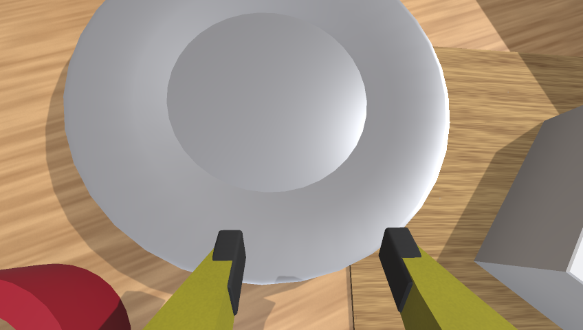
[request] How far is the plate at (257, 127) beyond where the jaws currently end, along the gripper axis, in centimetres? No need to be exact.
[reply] 9 centimeters
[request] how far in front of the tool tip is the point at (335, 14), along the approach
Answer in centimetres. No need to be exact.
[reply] 16 centimeters
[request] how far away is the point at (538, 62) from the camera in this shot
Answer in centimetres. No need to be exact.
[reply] 23 centimeters
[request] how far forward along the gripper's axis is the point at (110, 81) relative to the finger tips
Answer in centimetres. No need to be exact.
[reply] 9 centimeters
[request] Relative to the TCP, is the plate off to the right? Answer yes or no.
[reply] No
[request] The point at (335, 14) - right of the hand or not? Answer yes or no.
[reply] Yes
